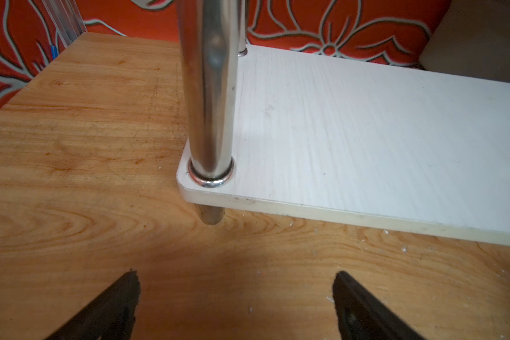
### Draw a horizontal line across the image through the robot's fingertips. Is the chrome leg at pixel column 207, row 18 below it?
No.

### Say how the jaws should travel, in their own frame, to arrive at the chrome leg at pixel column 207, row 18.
0.8 cm to the left, 10.0 cm up, 1.7 cm forward.

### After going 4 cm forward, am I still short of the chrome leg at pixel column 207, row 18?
No.

